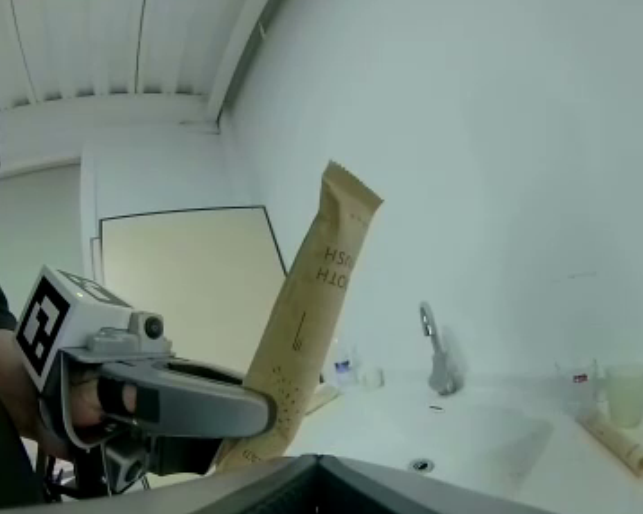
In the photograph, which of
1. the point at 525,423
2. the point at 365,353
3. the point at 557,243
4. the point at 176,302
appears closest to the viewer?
the point at 525,423

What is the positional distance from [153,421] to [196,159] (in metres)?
2.041

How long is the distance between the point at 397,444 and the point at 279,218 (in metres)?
1.193

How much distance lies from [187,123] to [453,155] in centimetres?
196.9

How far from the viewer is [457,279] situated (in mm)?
678

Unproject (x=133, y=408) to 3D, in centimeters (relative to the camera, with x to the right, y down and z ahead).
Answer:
(-10.5, 7.8, 11.6)

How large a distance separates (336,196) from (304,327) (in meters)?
0.069

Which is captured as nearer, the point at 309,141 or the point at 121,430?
the point at 121,430

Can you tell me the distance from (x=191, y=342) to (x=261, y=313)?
1.176 feet

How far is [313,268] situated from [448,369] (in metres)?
0.636

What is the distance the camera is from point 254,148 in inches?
66.57

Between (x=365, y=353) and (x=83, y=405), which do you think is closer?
(x=83, y=405)

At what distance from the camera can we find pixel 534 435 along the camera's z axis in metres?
0.374

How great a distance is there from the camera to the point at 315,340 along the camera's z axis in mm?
134

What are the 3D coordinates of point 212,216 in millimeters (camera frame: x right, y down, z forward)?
(-563, -223, 1394)

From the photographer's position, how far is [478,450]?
18.17 inches

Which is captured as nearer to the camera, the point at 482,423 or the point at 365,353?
the point at 482,423

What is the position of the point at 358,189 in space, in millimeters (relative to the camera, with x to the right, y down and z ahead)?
(19, -36, 143)

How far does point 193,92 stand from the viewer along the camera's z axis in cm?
193.6

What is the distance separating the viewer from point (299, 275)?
137mm

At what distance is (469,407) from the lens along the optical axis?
20.65 inches

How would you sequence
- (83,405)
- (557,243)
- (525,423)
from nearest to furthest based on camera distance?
1. (83,405)
2. (525,423)
3. (557,243)

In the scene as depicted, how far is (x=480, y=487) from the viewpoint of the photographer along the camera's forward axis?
1.205 feet
